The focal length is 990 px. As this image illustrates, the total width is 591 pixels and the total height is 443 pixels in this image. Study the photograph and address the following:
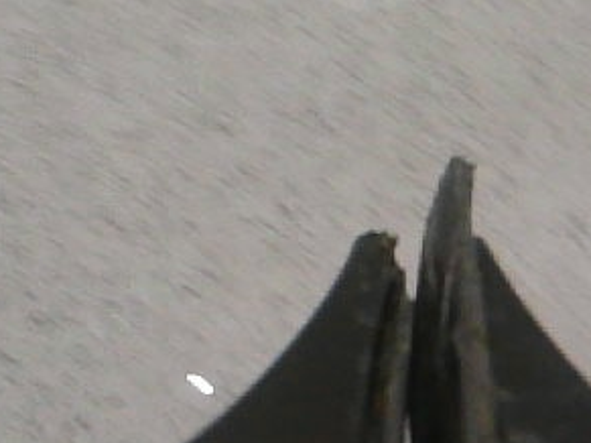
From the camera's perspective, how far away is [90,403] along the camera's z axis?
31.0 cm

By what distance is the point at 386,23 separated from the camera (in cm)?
38.2

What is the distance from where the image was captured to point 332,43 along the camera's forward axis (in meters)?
0.380

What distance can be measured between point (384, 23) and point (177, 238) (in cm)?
11.8

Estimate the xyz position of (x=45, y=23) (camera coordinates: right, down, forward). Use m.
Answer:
(-0.097, -0.078, 0.401)

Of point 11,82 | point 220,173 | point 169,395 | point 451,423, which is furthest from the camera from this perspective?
point 11,82

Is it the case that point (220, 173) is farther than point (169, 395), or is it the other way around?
point (220, 173)

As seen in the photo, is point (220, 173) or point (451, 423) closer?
point (451, 423)

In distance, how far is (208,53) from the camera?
38.3 cm

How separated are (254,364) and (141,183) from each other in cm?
8.1

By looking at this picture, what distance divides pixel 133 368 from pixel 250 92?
4.32 inches

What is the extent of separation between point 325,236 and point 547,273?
0.073 meters

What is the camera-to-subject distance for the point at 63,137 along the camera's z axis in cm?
36.7

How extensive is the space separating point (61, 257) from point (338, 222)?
89mm

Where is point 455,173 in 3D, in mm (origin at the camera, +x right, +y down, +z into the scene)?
(23, -7, 141)

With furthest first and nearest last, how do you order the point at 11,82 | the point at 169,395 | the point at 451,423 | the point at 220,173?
the point at 11,82 > the point at 220,173 > the point at 169,395 > the point at 451,423

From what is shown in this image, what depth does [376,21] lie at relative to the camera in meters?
0.383

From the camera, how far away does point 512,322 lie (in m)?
0.095

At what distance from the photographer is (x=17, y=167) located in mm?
362

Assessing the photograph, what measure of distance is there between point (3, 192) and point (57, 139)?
2.6cm

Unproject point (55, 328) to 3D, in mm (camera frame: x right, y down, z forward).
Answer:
(-72, 31, 325)

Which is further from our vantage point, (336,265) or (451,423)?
(336,265)

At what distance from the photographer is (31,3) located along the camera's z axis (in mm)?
408
